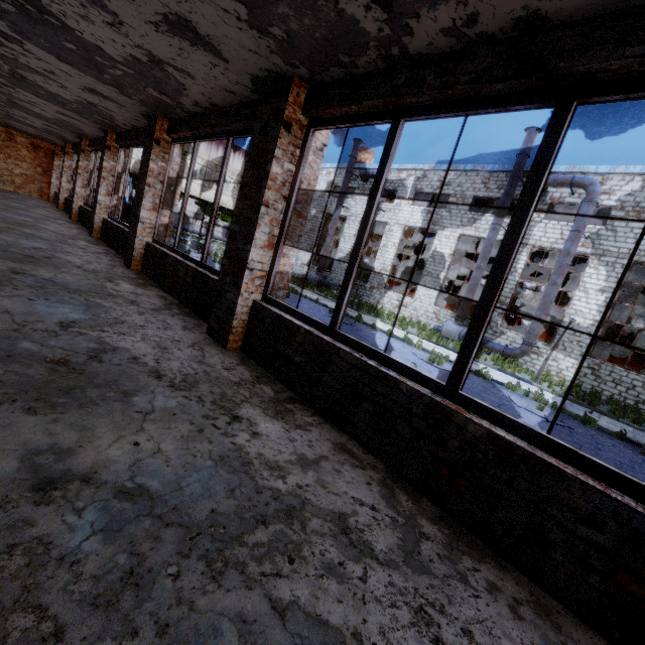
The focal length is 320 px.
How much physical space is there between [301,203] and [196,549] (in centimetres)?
365

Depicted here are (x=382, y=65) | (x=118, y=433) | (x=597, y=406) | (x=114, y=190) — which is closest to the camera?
(x=118, y=433)

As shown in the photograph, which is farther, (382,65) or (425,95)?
(382,65)

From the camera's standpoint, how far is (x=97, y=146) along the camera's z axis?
11.5m

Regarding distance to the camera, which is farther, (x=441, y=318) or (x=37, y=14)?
(x=441, y=318)

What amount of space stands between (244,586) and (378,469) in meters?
1.38

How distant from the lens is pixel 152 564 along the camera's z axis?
4.50ft

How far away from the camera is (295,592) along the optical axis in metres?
1.44

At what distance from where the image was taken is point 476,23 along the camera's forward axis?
2.16 metres

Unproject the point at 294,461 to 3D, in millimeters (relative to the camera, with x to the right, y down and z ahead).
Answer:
(-200, 1000, 2328)

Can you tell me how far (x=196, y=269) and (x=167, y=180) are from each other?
2977 millimetres

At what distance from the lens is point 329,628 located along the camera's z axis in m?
1.33

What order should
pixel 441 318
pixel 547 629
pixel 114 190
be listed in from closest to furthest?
pixel 547 629
pixel 114 190
pixel 441 318

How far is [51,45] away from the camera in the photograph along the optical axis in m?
4.65

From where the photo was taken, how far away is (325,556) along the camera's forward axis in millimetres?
1650

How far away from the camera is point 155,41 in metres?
3.66

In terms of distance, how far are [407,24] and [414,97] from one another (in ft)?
1.53

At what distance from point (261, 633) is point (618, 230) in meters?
22.3

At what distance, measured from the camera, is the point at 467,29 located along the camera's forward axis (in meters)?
2.23

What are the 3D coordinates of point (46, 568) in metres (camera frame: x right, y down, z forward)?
(-1.06, 0.95, 1.25)

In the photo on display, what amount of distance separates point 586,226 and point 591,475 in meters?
19.7

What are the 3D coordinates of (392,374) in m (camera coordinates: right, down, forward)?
(0.58, 0.43, 2.65)
